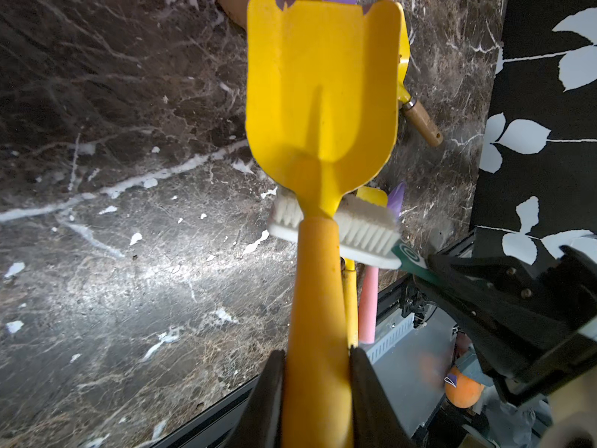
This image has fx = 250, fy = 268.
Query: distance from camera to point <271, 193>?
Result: Approximately 23.4cm
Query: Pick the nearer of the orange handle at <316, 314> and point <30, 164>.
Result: The orange handle at <316, 314>
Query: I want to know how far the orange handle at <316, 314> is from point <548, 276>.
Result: Approximately 19.4cm
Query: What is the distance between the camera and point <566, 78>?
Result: Approximately 50.6cm
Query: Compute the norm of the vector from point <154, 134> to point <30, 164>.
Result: Approximately 6.1cm
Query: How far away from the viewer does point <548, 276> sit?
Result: Approximately 17.2cm
